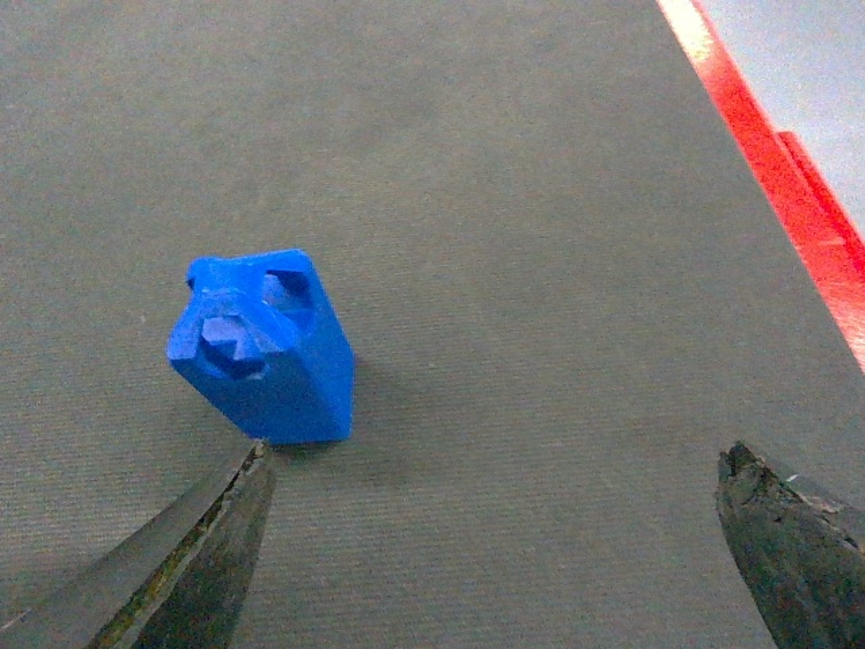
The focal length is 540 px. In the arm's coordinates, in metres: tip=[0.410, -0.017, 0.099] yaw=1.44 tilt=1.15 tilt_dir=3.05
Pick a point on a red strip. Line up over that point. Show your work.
Red strip: pixel (825, 237)
Where the gripper would land: (490, 585)
Offset right in the image ≈ 0.192 m
Offset up in the image ≈ 0.180 m
Image right, in the arm's axes = (cos(yaw), sin(yaw)) = (cos(1.44), sin(1.44)) = (0.130, 0.991)
Image up, in the arm's axes = (-sin(yaw), cos(yaw)) = (-0.991, 0.130)
Move = offset right × image right + offset up × image up = 0.192 × (0.130, 0.991) + 0.180 × (-0.991, 0.130) = (-0.153, 0.214) m
New position = tip + move = (0.410, -0.017) + (-0.153, 0.214) = (0.257, 0.197) m
Length of the move = √((-0.153)² + 0.214²) = 0.263 m
Lined up to begin with (within 0.02 m)? 0.263 ≥ 0.02, so no
